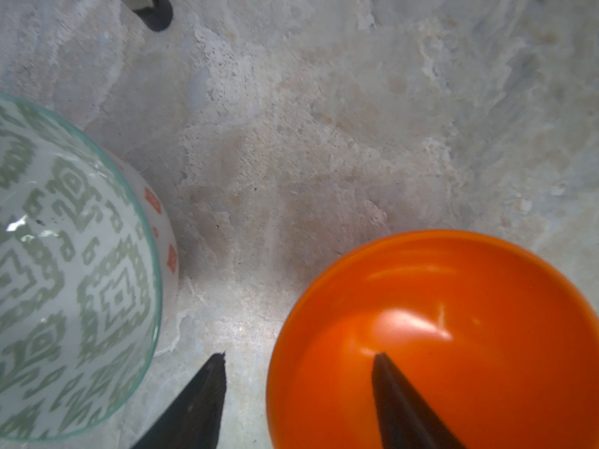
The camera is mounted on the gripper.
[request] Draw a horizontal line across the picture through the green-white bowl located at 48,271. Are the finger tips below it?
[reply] yes
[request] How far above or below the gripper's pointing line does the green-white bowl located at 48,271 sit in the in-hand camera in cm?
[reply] 0.6 up
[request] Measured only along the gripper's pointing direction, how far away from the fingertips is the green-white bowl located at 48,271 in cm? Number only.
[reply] 4.9
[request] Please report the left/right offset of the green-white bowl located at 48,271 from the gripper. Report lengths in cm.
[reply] 13.2 left
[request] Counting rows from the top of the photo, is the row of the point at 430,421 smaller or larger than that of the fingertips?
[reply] larger
